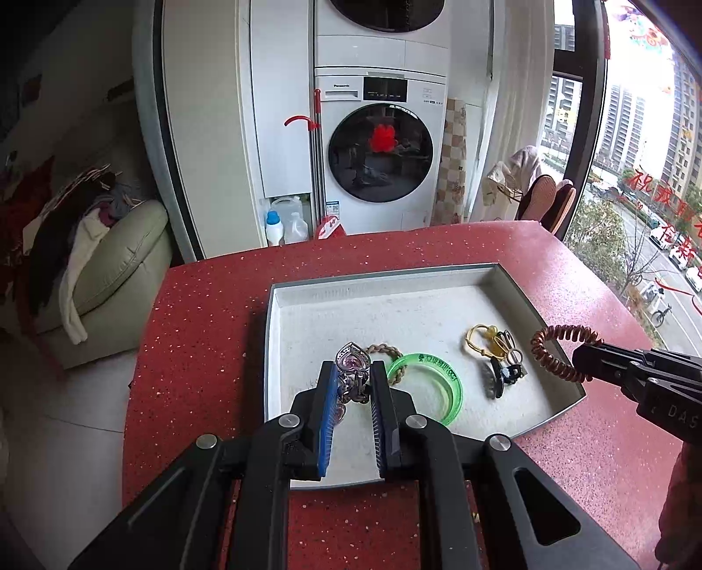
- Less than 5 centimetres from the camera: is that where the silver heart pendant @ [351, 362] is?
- no
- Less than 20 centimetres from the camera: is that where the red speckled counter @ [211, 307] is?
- no
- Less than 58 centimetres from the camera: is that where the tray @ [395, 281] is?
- yes
